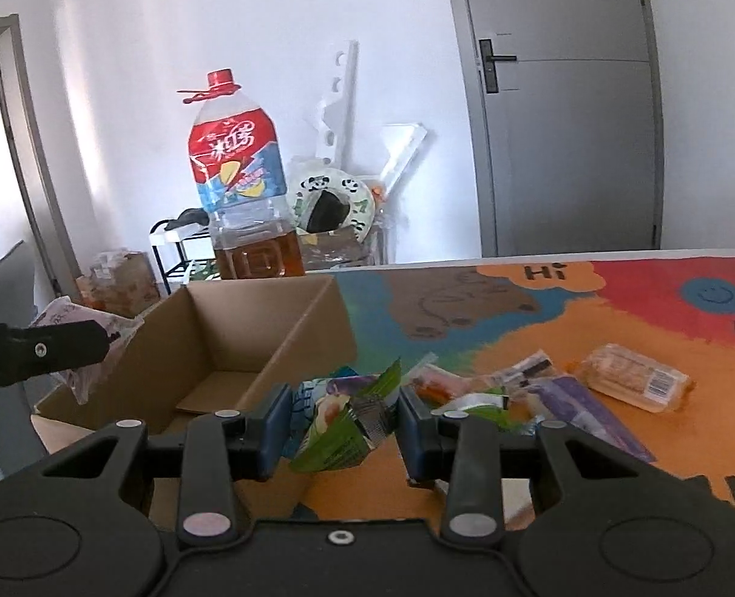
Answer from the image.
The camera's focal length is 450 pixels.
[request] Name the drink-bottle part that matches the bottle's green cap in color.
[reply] The bottle's cap is red, not green.
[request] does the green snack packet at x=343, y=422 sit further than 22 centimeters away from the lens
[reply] No
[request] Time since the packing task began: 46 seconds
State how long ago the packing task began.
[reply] The packing task began 46 seconds ago.
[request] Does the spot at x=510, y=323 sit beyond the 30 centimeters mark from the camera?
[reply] Yes
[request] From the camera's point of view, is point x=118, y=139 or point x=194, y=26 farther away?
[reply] Point x=118, y=139
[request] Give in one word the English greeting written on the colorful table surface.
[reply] Hi
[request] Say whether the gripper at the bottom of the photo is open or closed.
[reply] Partly closed, on a packet
